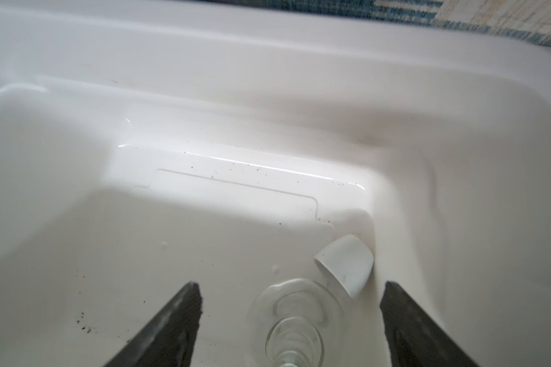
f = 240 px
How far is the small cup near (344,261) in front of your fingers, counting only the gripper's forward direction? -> Estimated 9.3 centimeters.
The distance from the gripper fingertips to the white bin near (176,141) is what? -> The fingertips are 20.8 centimeters from the white bin near (176,141).
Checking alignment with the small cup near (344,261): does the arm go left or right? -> Right, as far as I can tell.
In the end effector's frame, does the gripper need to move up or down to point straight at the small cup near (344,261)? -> For pointing at the small cup near (344,261), the required vertical shift in the end effector's frame is down.
